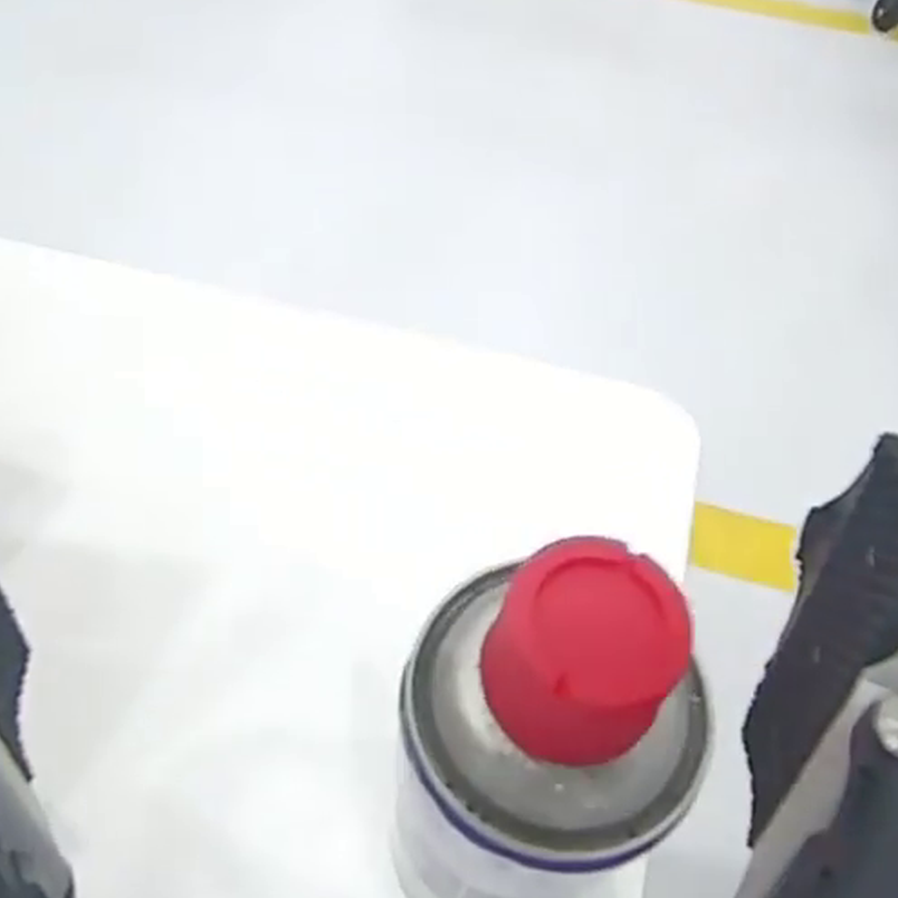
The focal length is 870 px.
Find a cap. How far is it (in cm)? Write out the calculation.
Position in the image: (587, 636)
Endpoints: (518, 747), (643, 556)
Size in pixels = sqrt((643 - 518)**2 + (747 - 556)**2) = 228 px
Actual size ~ 4.0 cm
Distance = focal length * actual size / size in pixels = 870 * 4.0 / 228 = 15.3 cm
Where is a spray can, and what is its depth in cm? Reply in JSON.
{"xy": [556, 723], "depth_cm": 14.4}
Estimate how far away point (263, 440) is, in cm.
39.6
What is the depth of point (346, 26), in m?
1.81
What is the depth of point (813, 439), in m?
1.19
